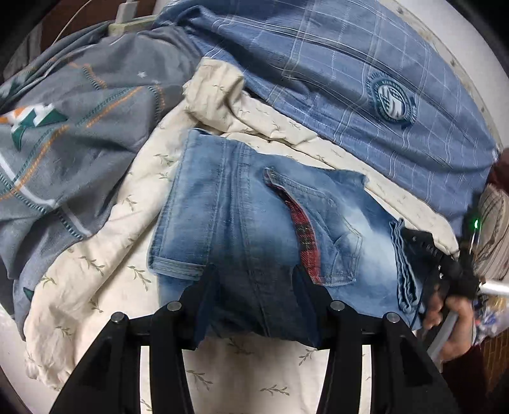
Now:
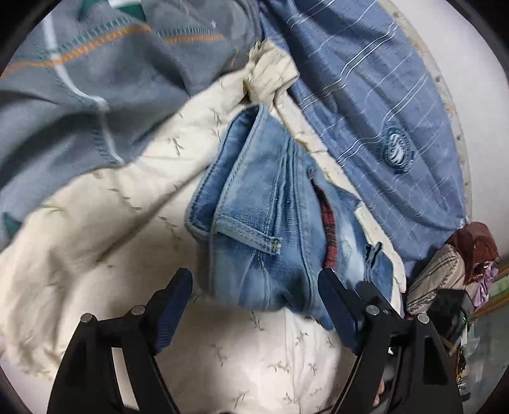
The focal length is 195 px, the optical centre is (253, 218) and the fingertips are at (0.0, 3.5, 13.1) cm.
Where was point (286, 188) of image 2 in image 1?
[228, 207]
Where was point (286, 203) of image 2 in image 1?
[227, 222]
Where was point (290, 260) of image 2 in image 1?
[235, 283]
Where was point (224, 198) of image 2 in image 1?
[164, 241]
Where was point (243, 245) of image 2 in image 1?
[176, 279]
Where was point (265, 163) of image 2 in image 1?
[200, 191]
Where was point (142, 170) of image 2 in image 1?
[104, 234]
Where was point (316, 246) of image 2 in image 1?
[274, 259]
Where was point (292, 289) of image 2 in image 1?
[243, 312]
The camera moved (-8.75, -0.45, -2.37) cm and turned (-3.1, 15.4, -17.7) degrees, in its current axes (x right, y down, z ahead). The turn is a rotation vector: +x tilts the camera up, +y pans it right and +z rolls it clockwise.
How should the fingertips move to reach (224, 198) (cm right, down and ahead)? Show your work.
Match in image 1: (164, 241)
Lens distortion: too large to triangulate
Estimated depth ≈ 12.6 cm
Right of the camera = (x − centre x) × depth / focal length = (224 − 253) × 12.6 / 195 = -1.9 cm
Down from the camera = (y − centre y) × depth / focal length = (198 − 218) × 12.6 / 195 = -1.3 cm
From the fingertips = (right, down, depth) − fingertips = (-1.9, -1.3, 12.6) − (0.0, 3.5, 13.1) = (-1.9, -4.8, -0.5) cm
If I closed now, would that point be between the fingertips? no
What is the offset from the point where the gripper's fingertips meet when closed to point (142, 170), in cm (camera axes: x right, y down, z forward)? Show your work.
Match in image 1: (104, 234)
Lens distortion: too large to triangulate
Estimated depth ≈ 11.9 cm
Right of the camera ≈ -7.9 cm
Down from the camera ≈ -3.4 cm
From the fingertips = (right, down, depth) − fingertips = (-7.9, -3.4, 11.9) − (0.0, 3.5, 13.1) = (-7.9, -6.9, -1.2) cm
If I closed now, would that point be between the fingertips? no
